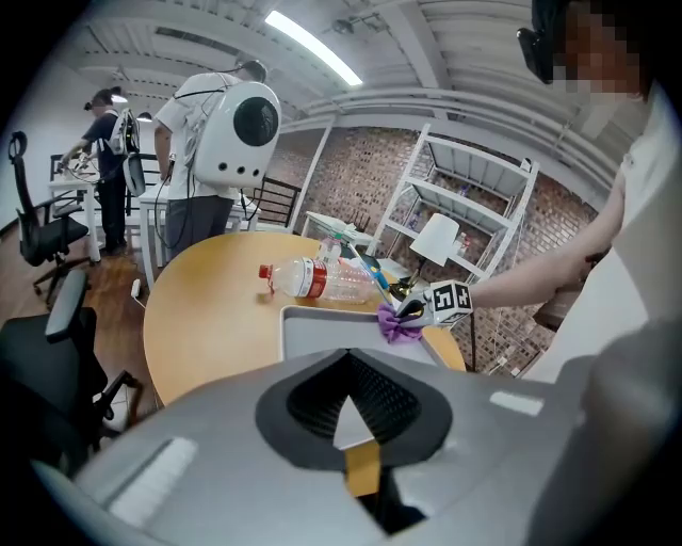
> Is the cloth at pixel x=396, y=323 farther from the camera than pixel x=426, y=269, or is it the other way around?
pixel x=426, y=269
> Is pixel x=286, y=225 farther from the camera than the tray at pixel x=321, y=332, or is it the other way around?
pixel x=286, y=225
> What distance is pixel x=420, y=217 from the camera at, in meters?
about 1.652 meters
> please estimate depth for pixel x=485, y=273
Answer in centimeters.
about 91.2 centimeters
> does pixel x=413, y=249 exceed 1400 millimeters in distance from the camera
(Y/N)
N
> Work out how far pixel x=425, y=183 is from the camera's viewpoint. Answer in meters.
about 1.087 meters
